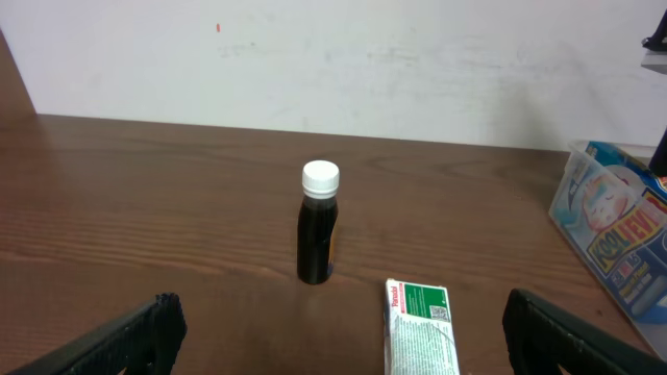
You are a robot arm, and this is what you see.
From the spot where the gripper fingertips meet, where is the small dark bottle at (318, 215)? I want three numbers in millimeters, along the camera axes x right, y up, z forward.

(-14, 12, 185)

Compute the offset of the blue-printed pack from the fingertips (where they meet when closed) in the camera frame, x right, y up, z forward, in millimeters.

(277, 10, 245)

